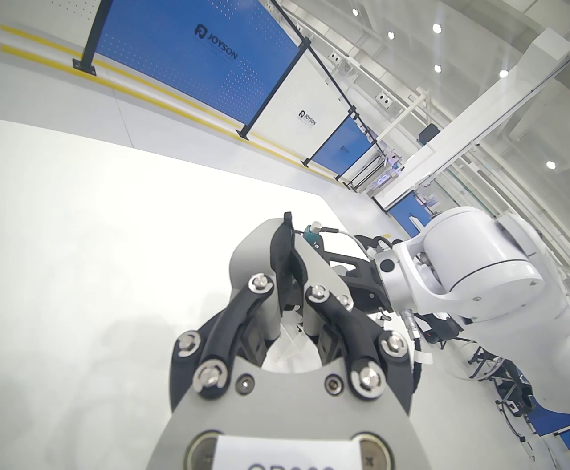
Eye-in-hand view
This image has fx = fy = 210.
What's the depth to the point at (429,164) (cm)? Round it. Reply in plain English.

The point at (429,164) sits 497 cm from the camera.

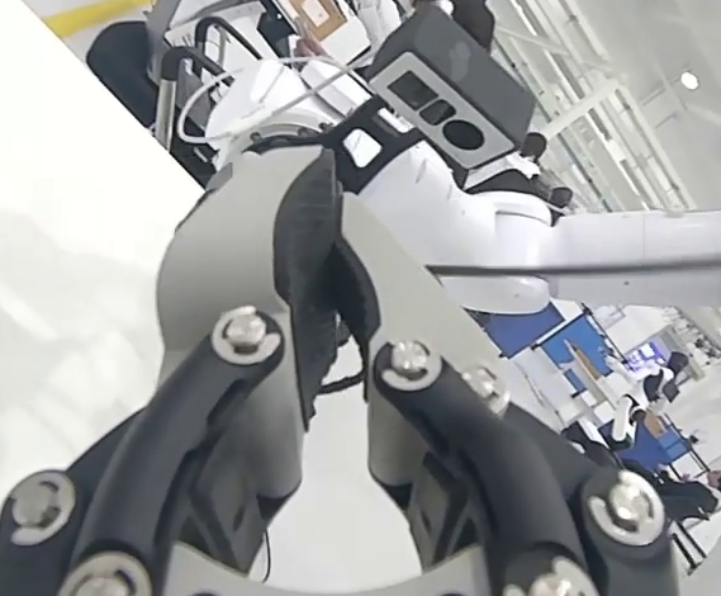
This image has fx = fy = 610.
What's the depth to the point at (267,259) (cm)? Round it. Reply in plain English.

The point at (267,259) sits 10 cm from the camera.

